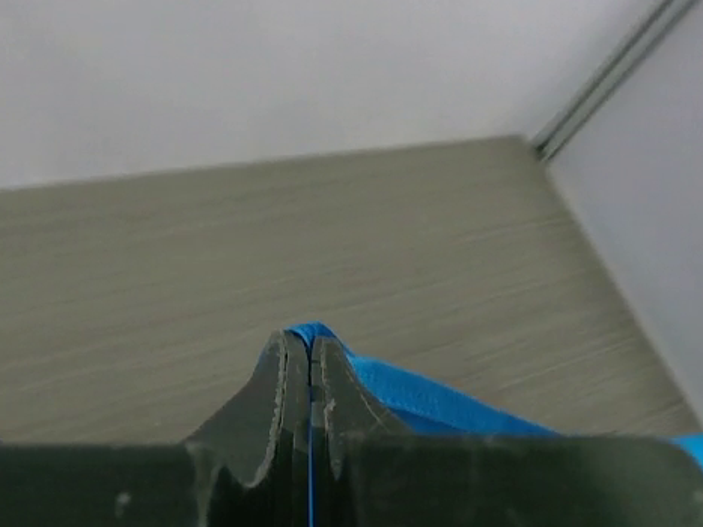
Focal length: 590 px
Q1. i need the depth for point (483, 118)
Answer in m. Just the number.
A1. 0.771

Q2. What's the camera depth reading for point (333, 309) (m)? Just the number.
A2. 0.600

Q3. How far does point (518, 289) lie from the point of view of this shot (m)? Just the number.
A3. 0.693

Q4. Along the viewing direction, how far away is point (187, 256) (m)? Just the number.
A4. 0.577

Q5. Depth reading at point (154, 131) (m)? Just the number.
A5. 0.564

